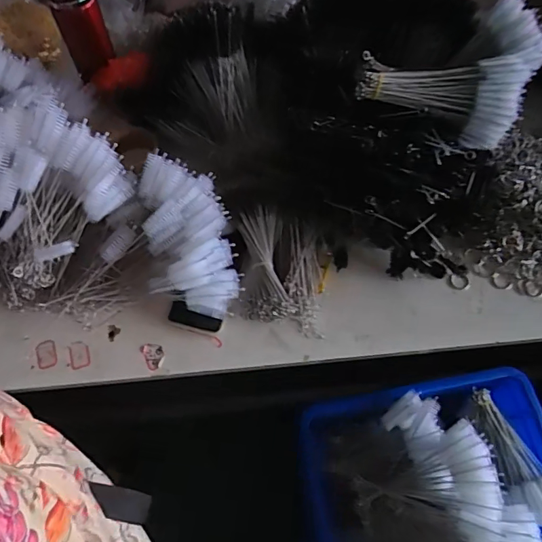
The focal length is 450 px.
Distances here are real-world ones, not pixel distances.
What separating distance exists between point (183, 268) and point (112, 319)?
14.1cm

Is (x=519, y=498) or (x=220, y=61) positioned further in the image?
(x=519, y=498)

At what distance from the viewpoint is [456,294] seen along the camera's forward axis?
2.011ft

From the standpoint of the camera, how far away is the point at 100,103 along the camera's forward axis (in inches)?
28.56

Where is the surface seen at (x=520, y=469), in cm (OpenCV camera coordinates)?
(39.5, 31.4, 72.2)

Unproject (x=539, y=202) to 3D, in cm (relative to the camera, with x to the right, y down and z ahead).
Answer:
(36.6, -9.3, 61.4)

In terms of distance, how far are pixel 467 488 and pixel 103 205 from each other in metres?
0.614

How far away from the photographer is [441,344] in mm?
584

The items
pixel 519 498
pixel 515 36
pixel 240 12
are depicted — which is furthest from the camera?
pixel 519 498

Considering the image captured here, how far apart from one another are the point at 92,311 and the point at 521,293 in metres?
0.569

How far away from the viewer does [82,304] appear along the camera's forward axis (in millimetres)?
581

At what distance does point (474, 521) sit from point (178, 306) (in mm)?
480

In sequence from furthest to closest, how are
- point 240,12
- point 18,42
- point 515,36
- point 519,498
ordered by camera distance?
point 18,42 > point 519,498 > point 240,12 > point 515,36

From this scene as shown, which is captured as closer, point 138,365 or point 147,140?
point 138,365

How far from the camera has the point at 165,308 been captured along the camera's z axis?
1.956ft

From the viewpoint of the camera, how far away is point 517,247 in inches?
24.33

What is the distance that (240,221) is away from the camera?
24.57 inches

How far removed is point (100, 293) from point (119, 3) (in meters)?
0.600

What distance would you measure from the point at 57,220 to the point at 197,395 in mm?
655

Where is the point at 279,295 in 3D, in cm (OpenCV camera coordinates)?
(1.1, 3.1, 57.3)

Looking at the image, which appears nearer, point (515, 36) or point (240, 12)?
point (515, 36)

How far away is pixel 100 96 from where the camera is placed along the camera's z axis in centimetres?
72.2

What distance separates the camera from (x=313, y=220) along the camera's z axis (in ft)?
2.095
